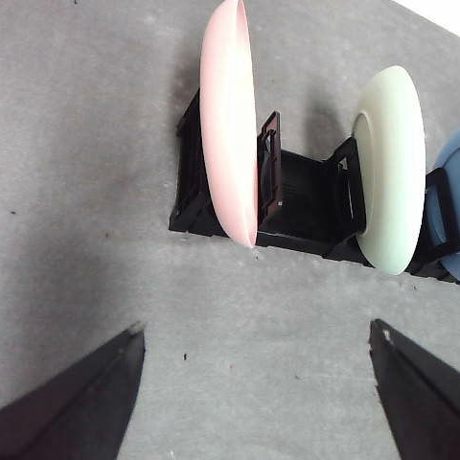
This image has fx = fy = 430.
[request] What's the horizontal offset of the rack located at (303, 206) from the tool tip in this view (inches)?
[reply] 1.9 inches to the right or so.
[request] How far forward, along the gripper's axis, is the rack located at (303, 206) from the tips of the jaws (inches)?
[reply] Estimated 13.9 inches.
